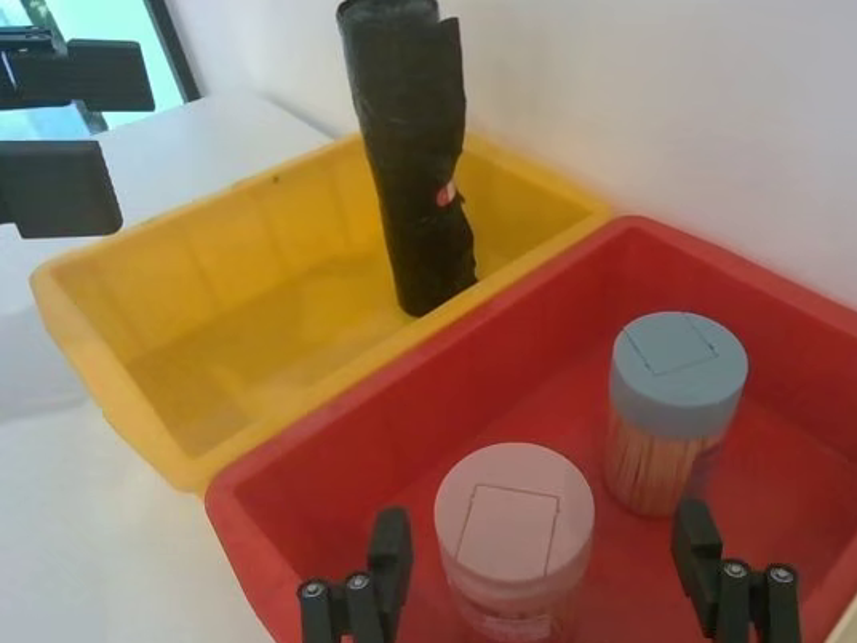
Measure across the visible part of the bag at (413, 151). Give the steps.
Real size ≈ 4.6 cm
Edges: (369, 161), (462, 142)
Size in pixels = √((462 − 369)² + (161 − 142)²) = 95 px
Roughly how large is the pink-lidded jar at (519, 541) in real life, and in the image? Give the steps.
Real size ≈ 6.7 cm
Edges: (501, 443), (538, 641)
Size in pixels = √((538 − 501)² + (641 − 443)²) = 201 px
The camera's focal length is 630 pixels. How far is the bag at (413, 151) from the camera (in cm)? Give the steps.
Distance from the camera = focal length × real size ÷ size in pixels = 630 × 4.6 ÷ 95 = 30.5 cm
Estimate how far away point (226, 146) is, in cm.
52.8
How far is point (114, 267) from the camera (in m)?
0.325
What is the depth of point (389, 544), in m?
0.157
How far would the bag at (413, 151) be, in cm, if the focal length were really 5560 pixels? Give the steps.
Distance from the camera = focal length × real size ÷ size in pixels = 5560 × 4.6 ÷ 95 = 269.2 cm
